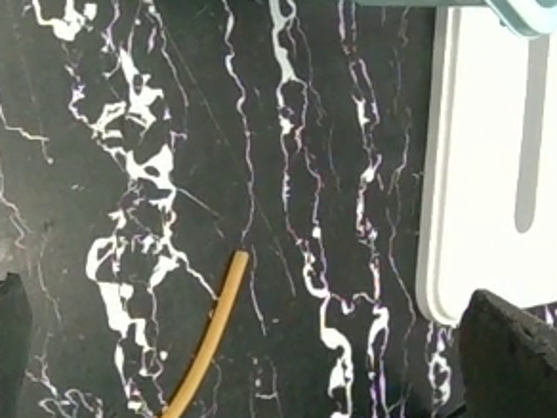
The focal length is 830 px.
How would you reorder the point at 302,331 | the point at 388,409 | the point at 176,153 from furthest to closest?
the point at 388,409
the point at 302,331
the point at 176,153

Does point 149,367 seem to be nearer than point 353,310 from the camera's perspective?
Yes

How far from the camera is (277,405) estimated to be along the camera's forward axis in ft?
1.599

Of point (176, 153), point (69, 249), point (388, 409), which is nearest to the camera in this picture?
point (69, 249)

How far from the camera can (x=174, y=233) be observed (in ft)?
1.368

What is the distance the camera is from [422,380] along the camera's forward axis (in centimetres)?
58.9

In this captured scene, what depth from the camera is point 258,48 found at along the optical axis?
44.2 cm

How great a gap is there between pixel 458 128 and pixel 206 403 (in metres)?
0.251

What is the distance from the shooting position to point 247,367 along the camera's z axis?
18.29 inches

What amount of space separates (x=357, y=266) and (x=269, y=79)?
5.49 inches

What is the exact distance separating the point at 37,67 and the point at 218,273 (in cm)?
14.9

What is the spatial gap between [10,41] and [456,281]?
35.2cm

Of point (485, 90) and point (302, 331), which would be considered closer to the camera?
point (302, 331)

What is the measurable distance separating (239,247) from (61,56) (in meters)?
0.146

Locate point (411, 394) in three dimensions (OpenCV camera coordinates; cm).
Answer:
(9.2, 12.9, 58.1)

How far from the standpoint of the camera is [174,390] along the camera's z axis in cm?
43.0

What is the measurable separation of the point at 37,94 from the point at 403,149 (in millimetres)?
265

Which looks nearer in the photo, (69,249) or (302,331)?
(69,249)

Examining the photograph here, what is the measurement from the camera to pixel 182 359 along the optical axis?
0.431 meters

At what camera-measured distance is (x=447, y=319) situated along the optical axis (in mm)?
586

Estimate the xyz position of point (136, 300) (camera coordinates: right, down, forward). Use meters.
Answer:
(-0.070, 0.045, 0.405)

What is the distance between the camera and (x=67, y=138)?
0.367 metres

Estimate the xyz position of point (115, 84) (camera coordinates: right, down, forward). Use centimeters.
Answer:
(-7.6, -5.8, 38.2)
